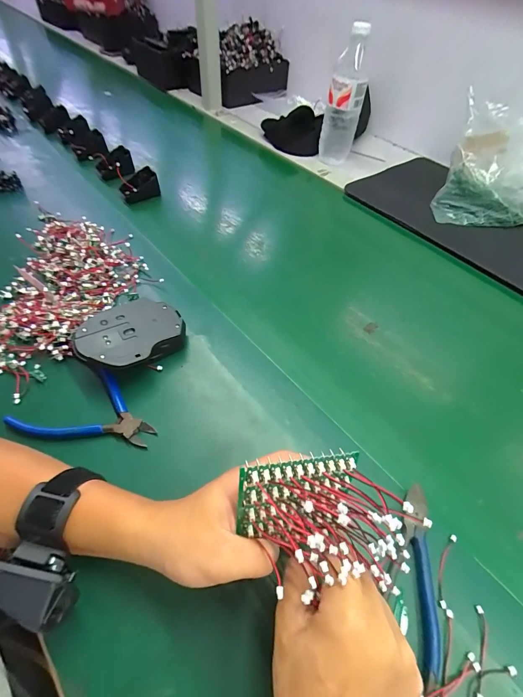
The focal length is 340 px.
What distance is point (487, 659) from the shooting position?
0.807ft

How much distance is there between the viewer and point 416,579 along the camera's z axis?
0.895 feet

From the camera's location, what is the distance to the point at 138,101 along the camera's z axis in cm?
91.9

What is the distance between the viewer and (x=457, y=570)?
28.3 centimetres

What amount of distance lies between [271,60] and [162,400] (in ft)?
3.693

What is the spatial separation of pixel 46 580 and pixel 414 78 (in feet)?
3.581

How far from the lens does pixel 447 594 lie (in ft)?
0.886

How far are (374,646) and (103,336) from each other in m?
0.335

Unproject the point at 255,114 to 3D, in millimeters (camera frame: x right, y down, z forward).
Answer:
(-20, -712, 1020)

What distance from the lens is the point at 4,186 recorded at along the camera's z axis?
58.9cm

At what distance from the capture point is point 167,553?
221mm

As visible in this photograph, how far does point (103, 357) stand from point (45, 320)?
0.110 meters

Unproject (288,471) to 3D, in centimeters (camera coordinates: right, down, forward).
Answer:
(1.7, 8.0, 21.8)

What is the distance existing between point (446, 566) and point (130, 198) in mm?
680

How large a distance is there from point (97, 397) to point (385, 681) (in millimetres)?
330

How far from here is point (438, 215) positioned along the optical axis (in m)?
0.642

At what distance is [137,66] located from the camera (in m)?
1.079

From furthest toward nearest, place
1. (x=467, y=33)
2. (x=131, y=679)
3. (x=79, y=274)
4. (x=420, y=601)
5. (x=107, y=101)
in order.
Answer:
(x=107, y=101) > (x=467, y=33) > (x=79, y=274) > (x=420, y=601) > (x=131, y=679)

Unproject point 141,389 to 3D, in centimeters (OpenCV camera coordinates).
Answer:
(-13.5, 4.6, 37.9)

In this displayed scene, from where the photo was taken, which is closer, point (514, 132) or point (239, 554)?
point (239, 554)

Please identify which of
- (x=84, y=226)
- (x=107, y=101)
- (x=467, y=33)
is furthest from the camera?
(x=107, y=101)

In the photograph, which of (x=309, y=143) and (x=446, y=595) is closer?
(x=446, y=595)

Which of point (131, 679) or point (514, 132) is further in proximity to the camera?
point (514, 132)
